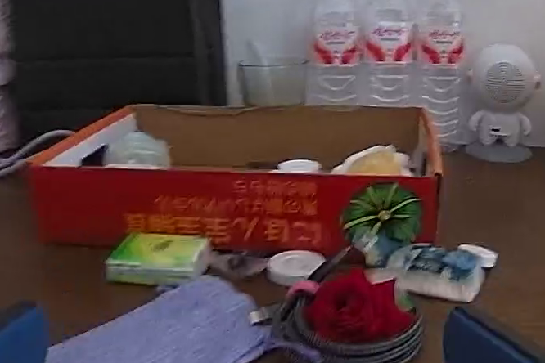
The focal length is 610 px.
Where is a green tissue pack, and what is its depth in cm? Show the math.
Position in the image: (159, 257)
Edge pixels: (108, 256), (208, 263)
Apparent size = √((208 − 108)² + (263 − 256)²) = 100 px
Physical size ≈ 7.3 cm
Depth = focal length × physical size ÷ apparent size = 610 × 7.3 ÷ 100 = 44.5 cm
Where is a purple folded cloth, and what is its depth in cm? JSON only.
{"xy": [156, 356], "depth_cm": 32.8}
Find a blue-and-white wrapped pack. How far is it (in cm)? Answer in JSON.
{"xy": [439, 270], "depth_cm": 39.1}
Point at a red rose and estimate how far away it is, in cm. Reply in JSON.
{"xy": [356, 307], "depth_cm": 32.6}
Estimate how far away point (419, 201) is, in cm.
41.6
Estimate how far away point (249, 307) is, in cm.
37.4
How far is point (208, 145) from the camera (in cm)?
68.0
